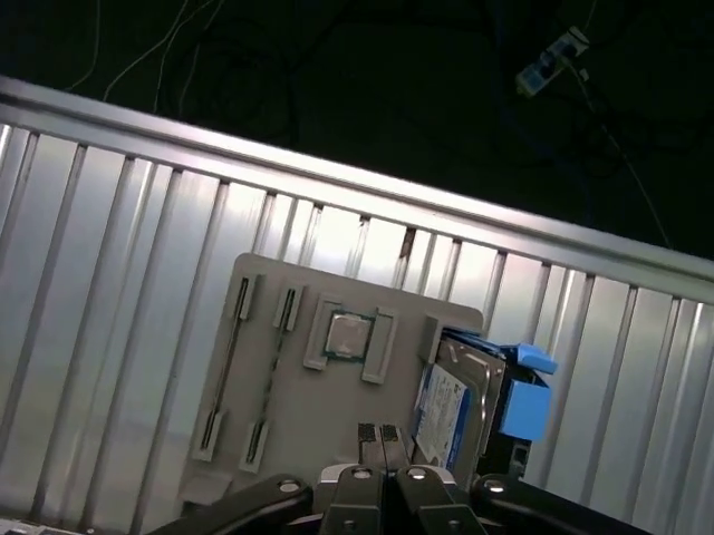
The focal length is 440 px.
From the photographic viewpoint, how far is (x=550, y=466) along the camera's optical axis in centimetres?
37.1

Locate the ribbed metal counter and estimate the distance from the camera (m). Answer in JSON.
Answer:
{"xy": [112, 289], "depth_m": 0.357}

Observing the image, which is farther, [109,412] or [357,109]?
[357,109]

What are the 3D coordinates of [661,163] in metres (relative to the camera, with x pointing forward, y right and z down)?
(1.234, 0.860, -0.312)

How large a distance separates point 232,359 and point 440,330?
0.542 feet

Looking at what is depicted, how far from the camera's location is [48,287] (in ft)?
1.16

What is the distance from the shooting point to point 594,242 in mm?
375

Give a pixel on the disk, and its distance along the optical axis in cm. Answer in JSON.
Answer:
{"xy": [455, 406], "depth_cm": 26.2}

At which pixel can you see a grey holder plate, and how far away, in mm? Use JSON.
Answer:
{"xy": [286, 412], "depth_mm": 353}

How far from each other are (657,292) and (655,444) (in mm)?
131

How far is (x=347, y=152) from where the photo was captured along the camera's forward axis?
3.905ft

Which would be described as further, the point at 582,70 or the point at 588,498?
the point at 582,70

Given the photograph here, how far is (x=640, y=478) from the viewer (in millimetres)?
374

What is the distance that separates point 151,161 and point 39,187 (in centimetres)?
9.1

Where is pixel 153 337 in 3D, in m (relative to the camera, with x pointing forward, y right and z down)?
(0.358, -0.166, 0.052)

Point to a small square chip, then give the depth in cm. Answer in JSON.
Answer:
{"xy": [347, 333], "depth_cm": 34.9}

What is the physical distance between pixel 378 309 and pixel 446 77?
3.447 feet

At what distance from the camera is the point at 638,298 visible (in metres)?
0.38

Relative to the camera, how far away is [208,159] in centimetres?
36.4

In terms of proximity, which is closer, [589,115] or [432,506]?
[432,506]

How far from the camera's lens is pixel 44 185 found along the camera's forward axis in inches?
13.98
